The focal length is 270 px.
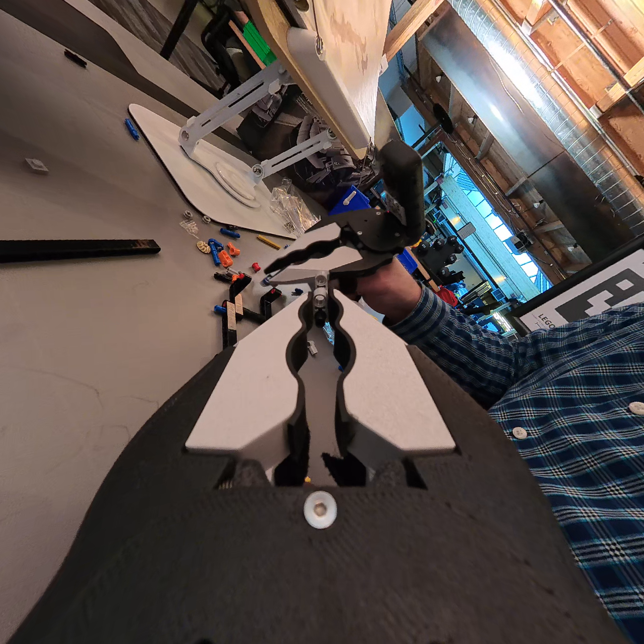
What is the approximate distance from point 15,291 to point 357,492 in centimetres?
17.6

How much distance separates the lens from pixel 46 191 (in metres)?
0.168

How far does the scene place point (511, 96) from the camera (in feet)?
11.318

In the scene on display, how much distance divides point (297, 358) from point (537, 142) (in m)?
4.938

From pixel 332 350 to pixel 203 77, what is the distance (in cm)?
402.3

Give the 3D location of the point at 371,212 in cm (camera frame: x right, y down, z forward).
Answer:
(6.0, -13.3, 32.6)

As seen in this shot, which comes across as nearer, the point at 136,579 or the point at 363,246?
the point at 136,579

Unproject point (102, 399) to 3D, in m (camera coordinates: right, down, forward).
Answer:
(-0.105, 0.037, 0.130)

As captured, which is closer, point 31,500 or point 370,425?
point 370,425

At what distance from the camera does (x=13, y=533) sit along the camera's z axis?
0.090 m

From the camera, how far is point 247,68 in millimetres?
2322

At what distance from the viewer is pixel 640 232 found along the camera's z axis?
9.619ft

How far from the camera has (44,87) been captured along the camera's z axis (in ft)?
0.711

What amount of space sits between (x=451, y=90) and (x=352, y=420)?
6802 mm

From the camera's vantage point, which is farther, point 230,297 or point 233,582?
point 230,297

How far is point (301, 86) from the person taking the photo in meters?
0.255

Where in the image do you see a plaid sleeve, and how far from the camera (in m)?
[488, 355], 0.388 m

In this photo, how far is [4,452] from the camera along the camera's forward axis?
98mm

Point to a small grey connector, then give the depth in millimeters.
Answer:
[321, 280], 148 millimeters
